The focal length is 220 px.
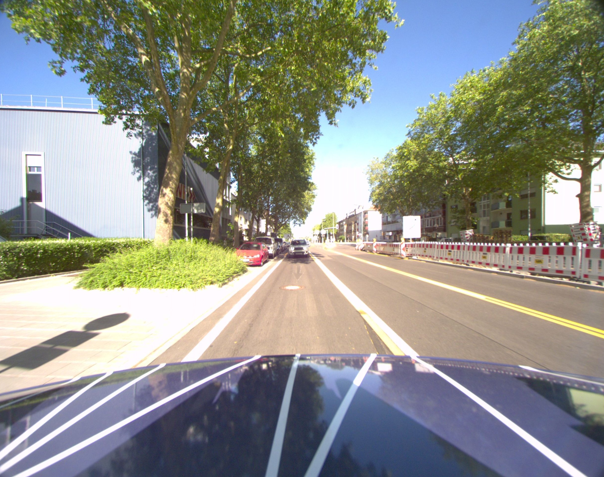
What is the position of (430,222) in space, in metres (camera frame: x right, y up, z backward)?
(29.26, 3.55, -51.85)

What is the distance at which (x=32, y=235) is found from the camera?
16907mm

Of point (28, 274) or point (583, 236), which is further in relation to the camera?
point (583, 236)

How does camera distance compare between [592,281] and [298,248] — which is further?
[298,248]

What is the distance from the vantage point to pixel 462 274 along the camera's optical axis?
9.50m

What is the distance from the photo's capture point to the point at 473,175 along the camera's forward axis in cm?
2309

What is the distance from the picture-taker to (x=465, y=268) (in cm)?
1044

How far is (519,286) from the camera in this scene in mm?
7276

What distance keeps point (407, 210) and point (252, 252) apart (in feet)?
146

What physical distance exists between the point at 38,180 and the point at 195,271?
2200 cm

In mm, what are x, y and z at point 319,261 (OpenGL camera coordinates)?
(1267, -1747, -16893)

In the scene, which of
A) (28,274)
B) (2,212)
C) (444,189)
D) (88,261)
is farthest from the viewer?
(444,189)

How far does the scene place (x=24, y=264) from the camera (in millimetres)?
7307

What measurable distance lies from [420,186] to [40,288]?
36154 millimetres

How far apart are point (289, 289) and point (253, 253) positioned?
6349 millimetres

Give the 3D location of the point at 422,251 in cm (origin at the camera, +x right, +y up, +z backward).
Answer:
(767, -83, -1456)

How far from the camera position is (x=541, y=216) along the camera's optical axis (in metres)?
28.9

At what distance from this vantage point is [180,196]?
22566mm

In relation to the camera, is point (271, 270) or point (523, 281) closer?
point (523, 281)

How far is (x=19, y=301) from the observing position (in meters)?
5.47

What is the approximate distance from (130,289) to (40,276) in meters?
4.82

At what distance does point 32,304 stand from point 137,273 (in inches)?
83.3

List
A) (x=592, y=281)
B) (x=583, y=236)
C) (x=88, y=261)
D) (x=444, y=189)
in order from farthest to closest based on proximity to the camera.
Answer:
(x=444, y=189) > (x=583, y=236) > (x=88, y=261) > (x=592, y=281)
